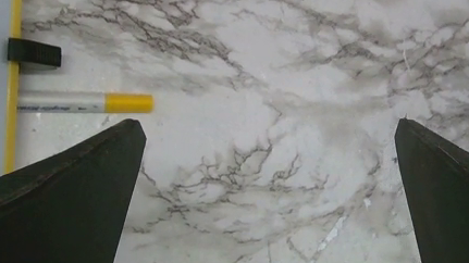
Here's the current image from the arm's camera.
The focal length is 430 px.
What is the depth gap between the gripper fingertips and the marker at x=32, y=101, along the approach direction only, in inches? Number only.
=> 2.9
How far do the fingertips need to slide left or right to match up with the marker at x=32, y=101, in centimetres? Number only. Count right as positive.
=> -15.1
